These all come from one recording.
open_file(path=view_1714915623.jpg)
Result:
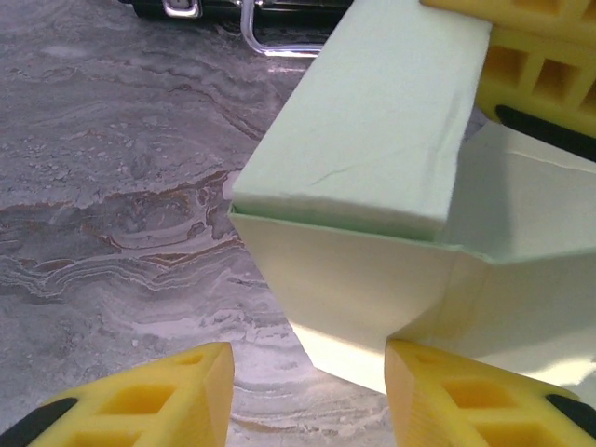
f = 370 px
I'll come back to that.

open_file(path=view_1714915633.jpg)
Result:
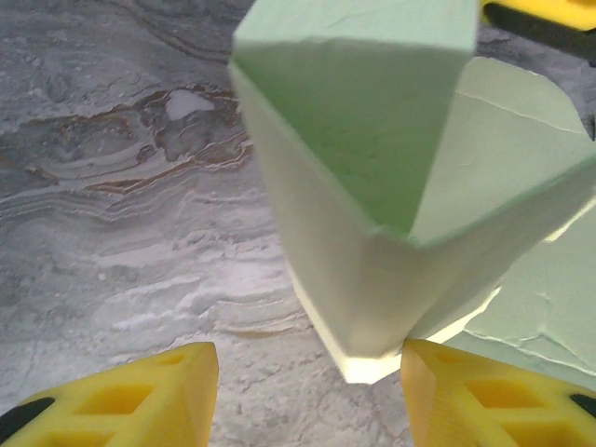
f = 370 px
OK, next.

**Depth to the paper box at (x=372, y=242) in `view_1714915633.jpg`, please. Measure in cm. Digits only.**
5.4

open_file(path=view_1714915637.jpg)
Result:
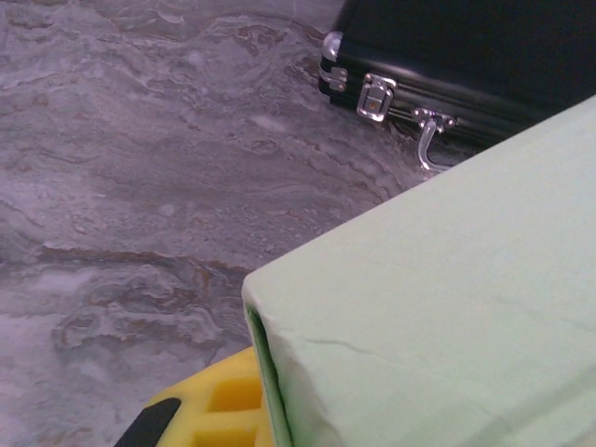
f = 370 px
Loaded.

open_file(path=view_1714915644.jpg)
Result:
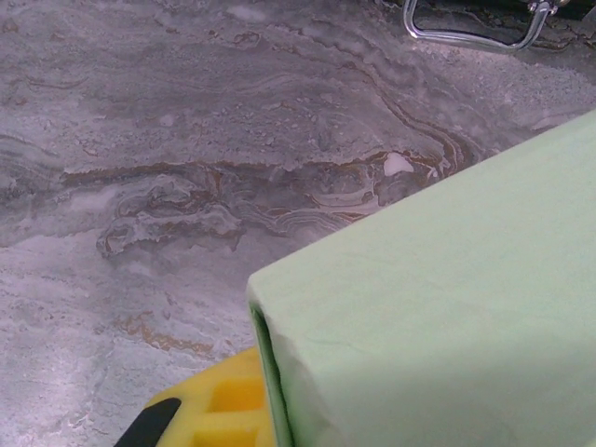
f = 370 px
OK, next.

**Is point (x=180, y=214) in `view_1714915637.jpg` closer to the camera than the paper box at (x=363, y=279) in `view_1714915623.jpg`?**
No

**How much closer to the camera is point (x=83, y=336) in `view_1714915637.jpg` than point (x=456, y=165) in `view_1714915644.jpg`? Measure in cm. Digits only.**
4.5

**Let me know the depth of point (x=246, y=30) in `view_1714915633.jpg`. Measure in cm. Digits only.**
5.8

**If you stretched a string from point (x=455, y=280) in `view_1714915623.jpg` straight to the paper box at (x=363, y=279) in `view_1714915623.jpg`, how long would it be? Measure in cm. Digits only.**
1.6

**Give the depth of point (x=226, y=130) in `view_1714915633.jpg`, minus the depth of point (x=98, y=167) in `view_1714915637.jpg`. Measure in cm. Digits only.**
-11.5

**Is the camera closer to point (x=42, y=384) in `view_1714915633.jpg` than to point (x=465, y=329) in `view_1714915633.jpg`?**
Yes

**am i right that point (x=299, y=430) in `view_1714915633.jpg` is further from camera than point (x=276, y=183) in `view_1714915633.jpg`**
Yes

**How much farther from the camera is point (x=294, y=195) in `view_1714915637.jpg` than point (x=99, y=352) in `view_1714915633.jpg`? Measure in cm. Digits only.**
16.5

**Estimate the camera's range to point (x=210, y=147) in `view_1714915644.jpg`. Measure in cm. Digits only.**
27.8

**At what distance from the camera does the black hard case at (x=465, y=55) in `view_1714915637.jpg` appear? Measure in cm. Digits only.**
27.8

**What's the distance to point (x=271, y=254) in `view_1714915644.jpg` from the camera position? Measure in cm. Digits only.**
26.0

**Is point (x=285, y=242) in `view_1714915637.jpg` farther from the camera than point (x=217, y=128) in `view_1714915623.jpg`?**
Yes

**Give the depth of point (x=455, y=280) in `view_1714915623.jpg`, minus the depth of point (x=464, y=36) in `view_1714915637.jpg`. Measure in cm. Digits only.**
-22.6

